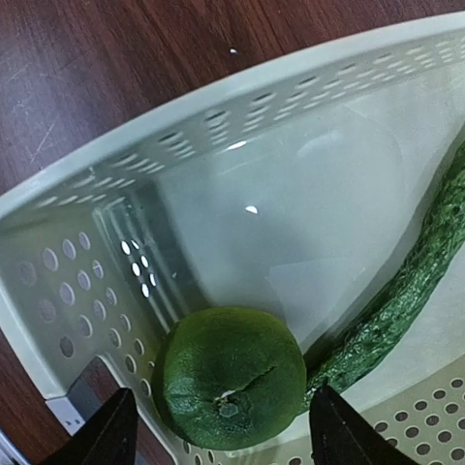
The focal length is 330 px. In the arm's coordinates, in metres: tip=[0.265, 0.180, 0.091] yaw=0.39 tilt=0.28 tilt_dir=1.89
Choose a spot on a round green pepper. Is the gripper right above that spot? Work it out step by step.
Round green pepper: at (232, 379)
Where the gripper would land: (221, 356)
Gap right in the image ≈ 0.004 m
Gap up in the image ≈ -0.009 m
Image right, in the arm's axes = (cos(yaw), sin(yaw)) = (cos(0.39), sin(0.39)) = (0.925, 0.380)
Image up, in the arm's axes = (-sin(yaw), cos(yaw)) = (-0.380, 0.925)
Move = gap right × image right + gap up × image up = 0.004 × (0.925, 0.380) + (-0.009) × (-0.380, 0.925) = (0.007, -0.007) m
Goal = tip + move = (0.265, 0.180) + (0.007, -0.007) = (0.272, 0.173) m
Length of the move = √(0.007² + (-0.007)²) = 0.010 m
Lined up (within 0.02 m)? 0.010 < 0.02, so yes
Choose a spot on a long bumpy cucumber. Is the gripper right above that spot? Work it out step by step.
Long bumpy cucumber: at (426, 281)
Where the gripper would land: (221, 356)
Gap right in the image ≈ 0.105 m
Gap up in the image ≈ 0.021 m
Image right, in the arm's axes = (cos(yaw), sin(yaw)) = (cos(0.39), sin(0.39)) = (0.925, 0.380)
Image up, in the arm's axes = (-sin(yaw), cos(yaw)) = (-0.380, 0.925)
Move = gap right × image right + gap up × image up = 0.105 × (0.925, 0.380) + 0.021 × (-0.380, 0.925) = (0.089, 0.059) m
Goal = tip + move = (0.265, 0.180) + (0.089, 0.059) = (0.354, 0.239) m
Length of the move = √(0.089² + 0.059²) = 0.107 m
Lined up (within 0.02 m)? 0.107 ≥ 0.02, so no
